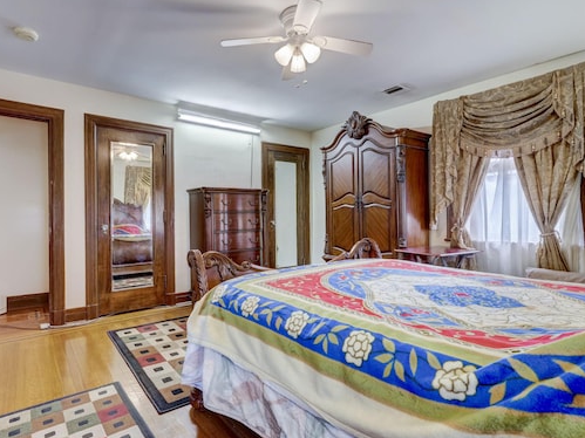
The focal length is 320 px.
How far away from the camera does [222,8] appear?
2.12 metres

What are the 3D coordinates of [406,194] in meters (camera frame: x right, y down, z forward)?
(1.17, -0.25, 3.45)

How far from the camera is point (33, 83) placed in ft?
9.90

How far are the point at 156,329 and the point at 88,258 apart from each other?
1.14 m

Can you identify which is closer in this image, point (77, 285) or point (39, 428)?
point (39, 428)

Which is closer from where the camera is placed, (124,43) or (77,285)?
(124,43)

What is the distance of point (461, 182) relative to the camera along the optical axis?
3446 millimetres

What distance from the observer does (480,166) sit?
11.1ft

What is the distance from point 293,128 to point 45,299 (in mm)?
4212

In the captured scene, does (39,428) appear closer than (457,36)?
Yes

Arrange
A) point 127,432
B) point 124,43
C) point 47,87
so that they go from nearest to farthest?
point 127,432 < point 124,43 < point 47,87

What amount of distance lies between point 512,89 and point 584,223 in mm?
1321

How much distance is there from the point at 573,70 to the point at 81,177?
4650mm

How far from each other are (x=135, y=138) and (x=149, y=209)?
0.85 m

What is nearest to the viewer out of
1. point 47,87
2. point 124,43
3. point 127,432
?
point 127,432

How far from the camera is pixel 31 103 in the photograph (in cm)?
300

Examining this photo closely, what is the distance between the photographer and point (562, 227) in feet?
9.73

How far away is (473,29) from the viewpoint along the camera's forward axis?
2492 mm

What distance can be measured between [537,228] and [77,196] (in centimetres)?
456

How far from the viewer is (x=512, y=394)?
28.2 inches

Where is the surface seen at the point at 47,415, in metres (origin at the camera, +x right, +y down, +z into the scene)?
(-1.40, 1.12, 1.73)

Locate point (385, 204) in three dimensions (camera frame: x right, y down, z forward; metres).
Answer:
(0.99, -0.16, 3.57)

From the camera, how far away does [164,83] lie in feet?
10.8
